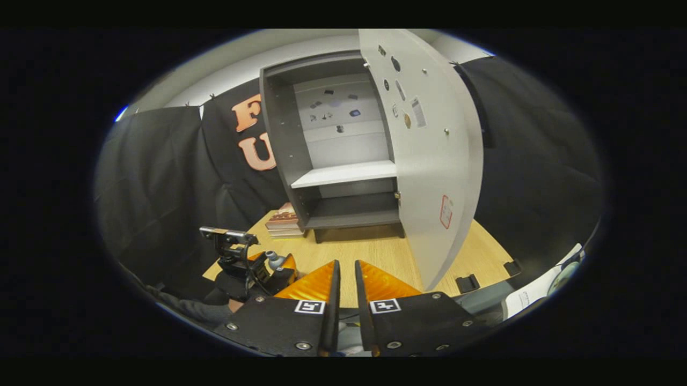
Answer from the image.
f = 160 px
1. In terms of distance from the camera, does the spot at (242, 147) exceed the spot at (366, 316)?
yep
2. I'd like the distance from the camera to the spot at (331, 103). I need it in mm. Digits only.
624
3. What distance separates the spot at (331, 103) from the spot at (260, 162)? I need it in mm. Digits only.
640
4. I want to know how far the spot at (366, 316) is from the spot at (242, 147). I need it in mm. Digits only.
1185
5. Of the spot at (372, 150) and the spot at (260, 162), which has the smaller depth?
spot at (372, 150)
6. camera to the spot at (223, 134) distance pls
I need it in mm. Digits only.
762
7. Quick one: depth of the spot at (217, 167)? I need it in mm. Digits only.
865
